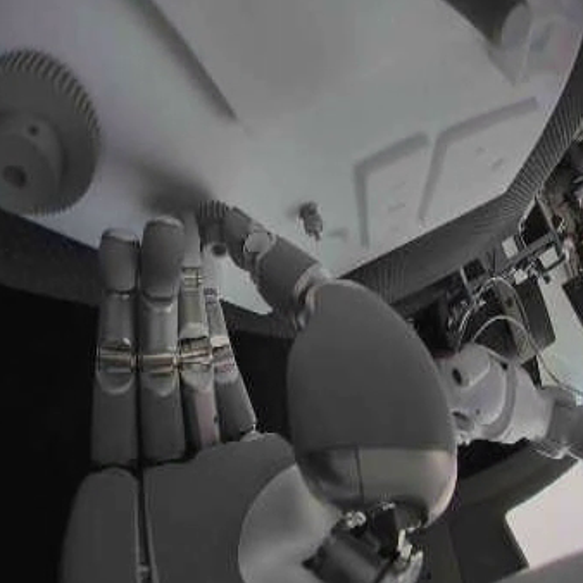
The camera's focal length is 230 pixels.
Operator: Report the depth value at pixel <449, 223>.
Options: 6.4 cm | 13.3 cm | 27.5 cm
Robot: 27.5 cm
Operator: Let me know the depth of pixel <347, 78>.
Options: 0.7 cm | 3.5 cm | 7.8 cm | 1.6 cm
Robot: 7.8 cm
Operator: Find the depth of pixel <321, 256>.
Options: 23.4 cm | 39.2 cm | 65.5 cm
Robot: 23.4 cm
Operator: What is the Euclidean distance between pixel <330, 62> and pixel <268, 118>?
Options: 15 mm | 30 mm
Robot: 30 mm
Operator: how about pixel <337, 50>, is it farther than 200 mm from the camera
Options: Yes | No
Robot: No
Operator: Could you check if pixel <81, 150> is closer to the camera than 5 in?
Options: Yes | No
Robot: Yes
